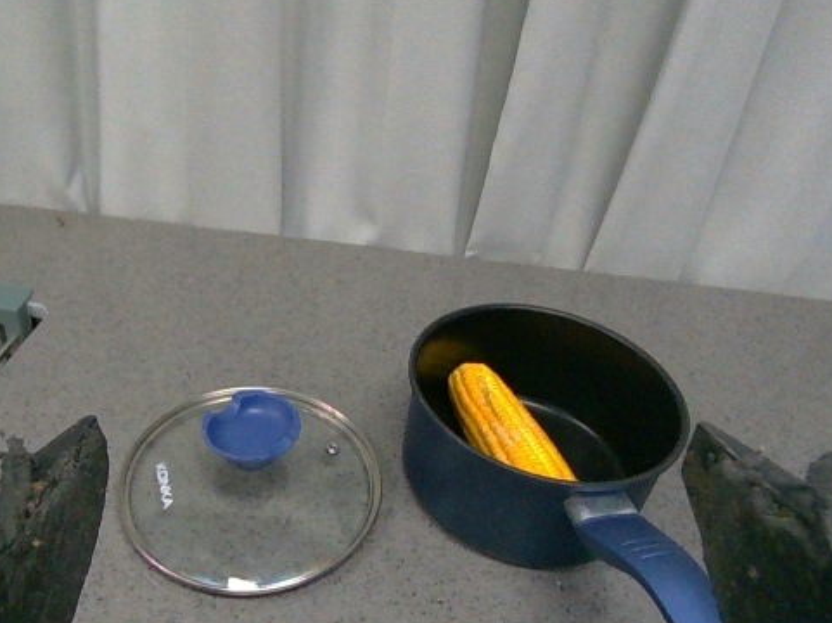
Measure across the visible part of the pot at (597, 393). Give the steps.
Actual size ≈ 12.5 cm
Edges: (565, 567), (680, 393)
Apparent size = sqrt((680 - 565)^2 + (567 - 393)^2) = 209 px
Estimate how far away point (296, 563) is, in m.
0.405
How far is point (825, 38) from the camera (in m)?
0.576
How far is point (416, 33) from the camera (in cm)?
60.4
